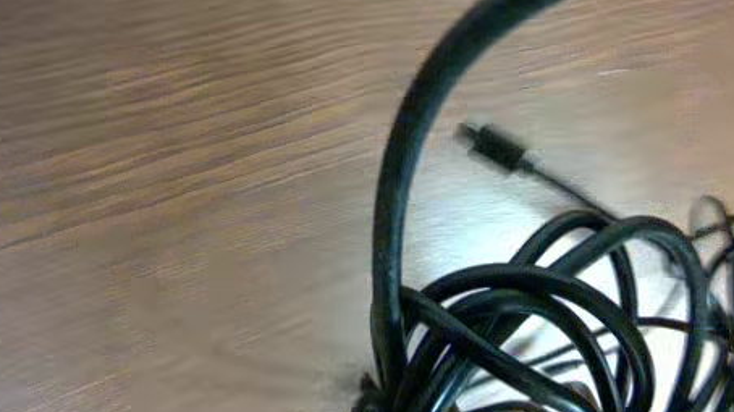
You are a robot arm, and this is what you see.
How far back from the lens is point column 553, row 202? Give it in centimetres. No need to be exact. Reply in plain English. About 28 centimeters.
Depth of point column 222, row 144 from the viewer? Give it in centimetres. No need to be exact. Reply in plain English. It's about 21 centimeters away.
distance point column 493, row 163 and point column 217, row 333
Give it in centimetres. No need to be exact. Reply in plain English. approx 15 centimeters
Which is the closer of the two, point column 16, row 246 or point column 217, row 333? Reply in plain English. Point column 16, row 246 is the nearer one.
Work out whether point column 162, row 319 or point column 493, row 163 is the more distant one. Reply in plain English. Point column 493, row 163 is deeper.
